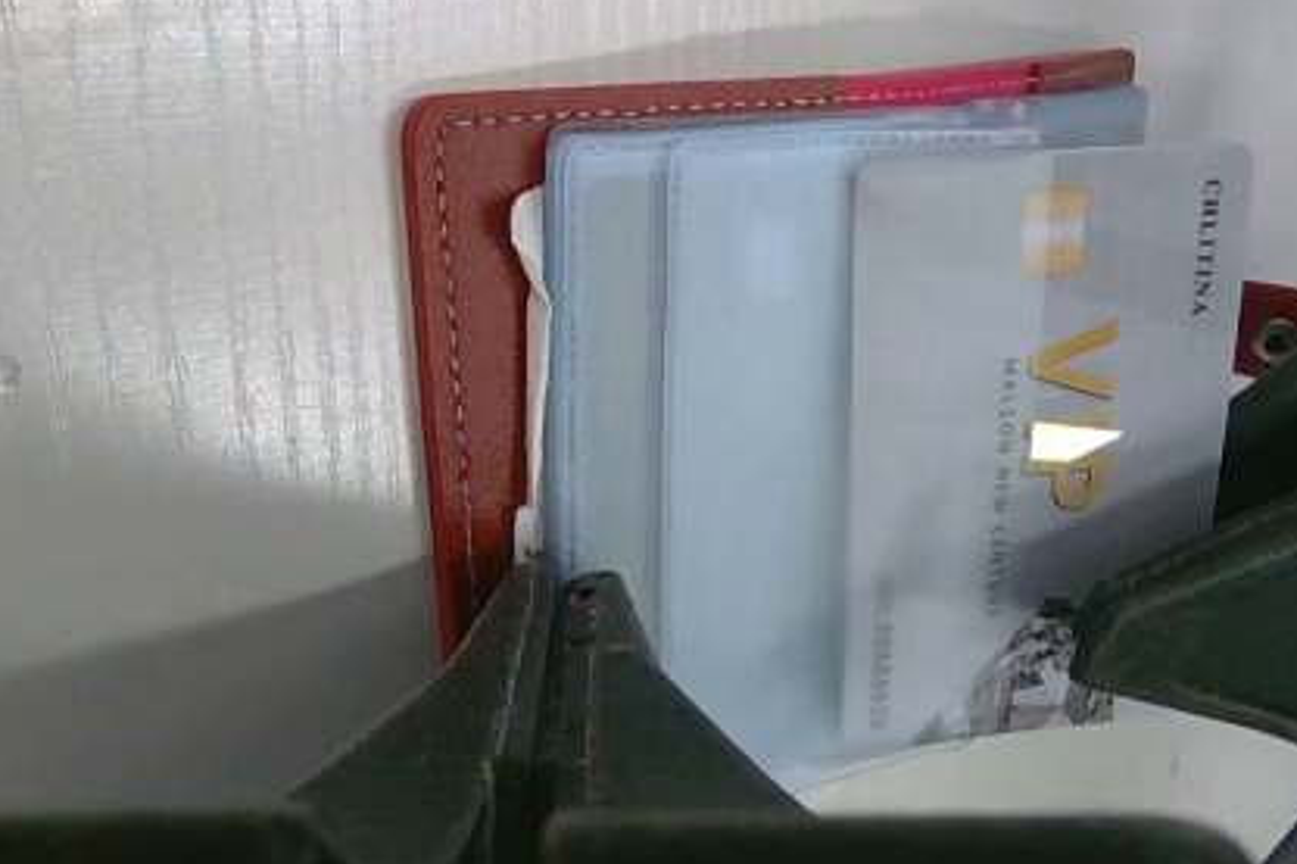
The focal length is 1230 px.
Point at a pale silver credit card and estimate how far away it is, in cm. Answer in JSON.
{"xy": [1046, 291], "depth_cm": 15.3}
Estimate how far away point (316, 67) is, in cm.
12.0
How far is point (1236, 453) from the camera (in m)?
0.173
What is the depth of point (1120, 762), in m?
0.312
